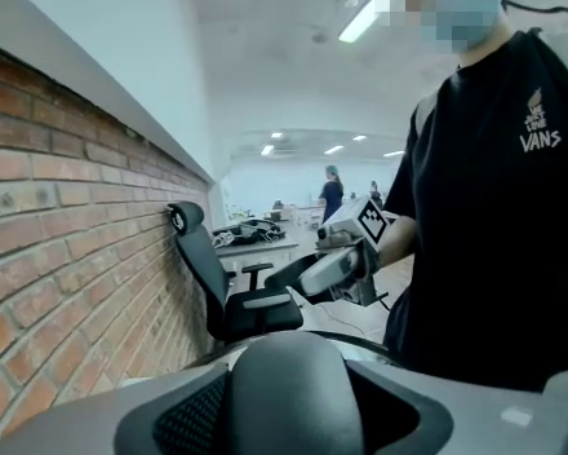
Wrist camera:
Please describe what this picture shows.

The picture shows a wide-angle view of a bright indoor room in which a person in a black T-shirt and a face mask stands close to the camera beside a device bearing a black-and-white square marker, with a wall, an office chair and other people farther back.

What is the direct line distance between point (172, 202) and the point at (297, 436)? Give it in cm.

123.1 cm

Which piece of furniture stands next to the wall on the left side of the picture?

A black office chair stands next to the wall.

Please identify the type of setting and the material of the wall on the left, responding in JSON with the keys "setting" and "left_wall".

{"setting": "indoor room", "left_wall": "brick"}

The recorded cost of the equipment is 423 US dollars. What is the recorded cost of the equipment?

The recorded cost of the equipment is 423 US dollars.

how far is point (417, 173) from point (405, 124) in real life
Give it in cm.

383.9 cm

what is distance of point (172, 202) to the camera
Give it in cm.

106.4 cm

